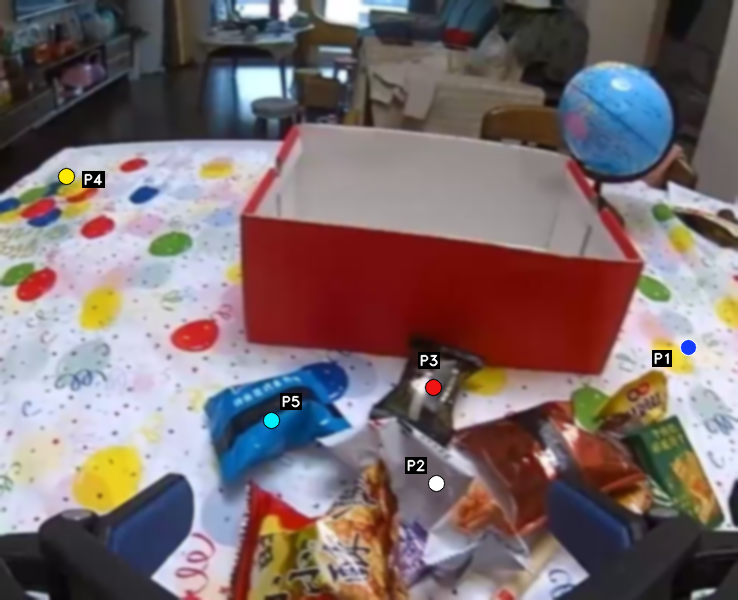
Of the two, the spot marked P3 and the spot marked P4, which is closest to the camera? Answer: That would be the spot marked P3.
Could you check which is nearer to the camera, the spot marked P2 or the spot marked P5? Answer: Closer: the spot marked P2
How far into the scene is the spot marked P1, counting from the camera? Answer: Roughly 45.9 centimetres.
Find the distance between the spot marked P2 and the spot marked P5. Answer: Estimated: 10.4 centimetres.
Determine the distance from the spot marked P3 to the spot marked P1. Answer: Approximately 28.1 centimetres.
